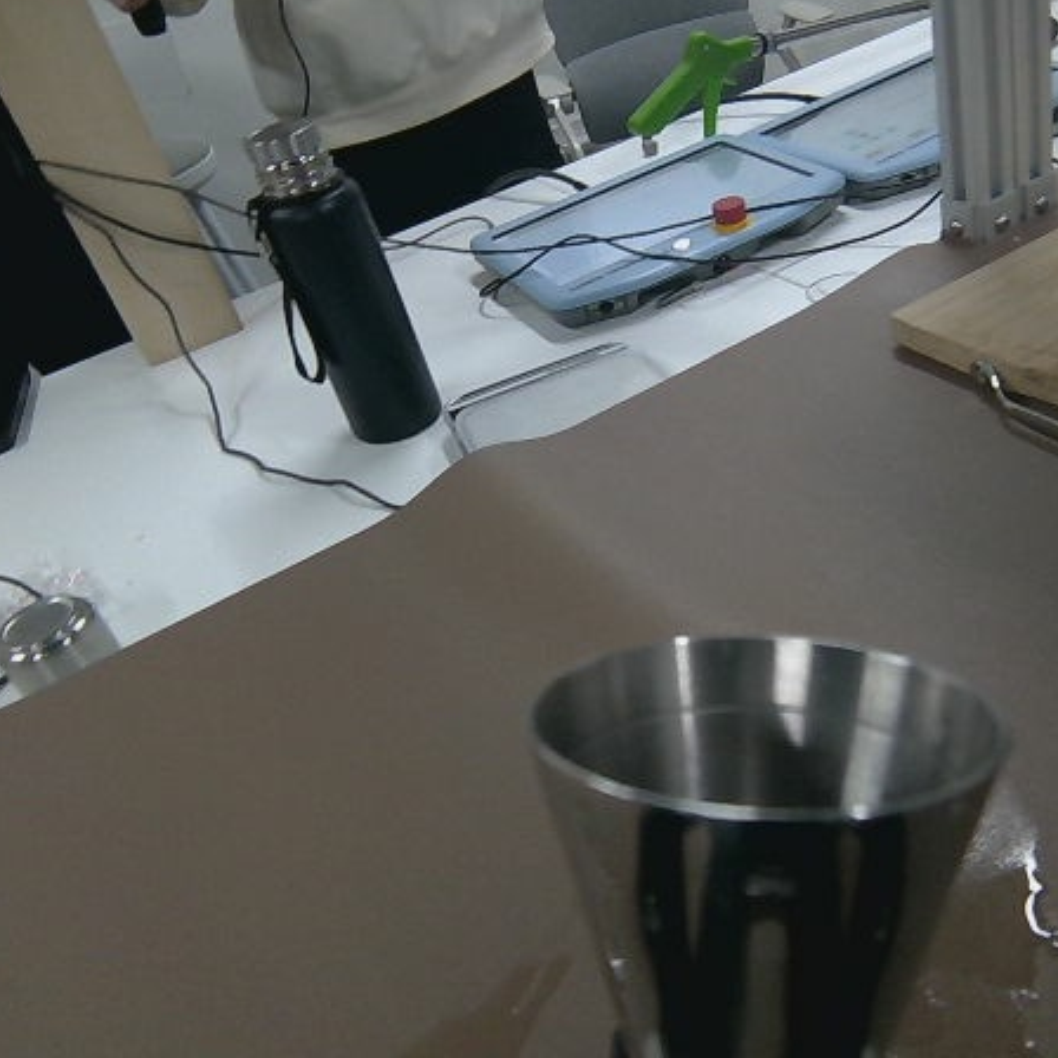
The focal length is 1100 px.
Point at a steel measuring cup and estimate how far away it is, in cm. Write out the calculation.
Position in the image: (771, 872)
Opposite edges: (563, 846), (967, 846)
Apparent size = 967 − 563 = 404 px
True size ≈ 6.6 cm
Distance from the camera = focal length × true size ÷ apparent size = 1100 × 6.6 ÷ 404 = 18.0 cm
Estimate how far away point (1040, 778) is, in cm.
33.9
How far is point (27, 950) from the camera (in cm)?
36.3
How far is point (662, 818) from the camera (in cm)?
16.5
